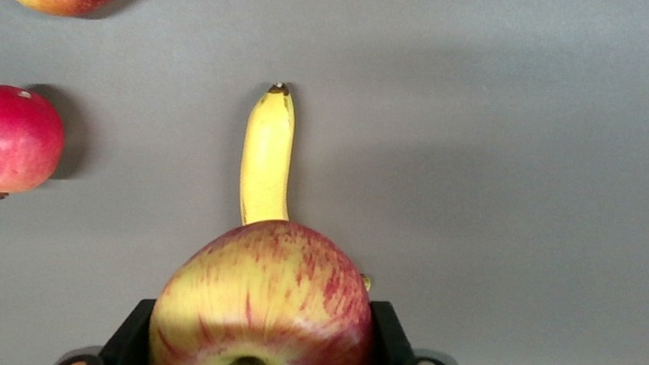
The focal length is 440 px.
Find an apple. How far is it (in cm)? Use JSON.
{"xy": [260, 330], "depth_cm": 11.6}
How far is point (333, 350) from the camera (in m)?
0.118
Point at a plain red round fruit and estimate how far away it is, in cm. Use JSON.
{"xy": [1, 144], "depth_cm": 29.4}
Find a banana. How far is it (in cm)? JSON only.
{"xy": [270, 125], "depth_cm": 32.0}
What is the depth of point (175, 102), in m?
0.353
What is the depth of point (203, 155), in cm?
36.4
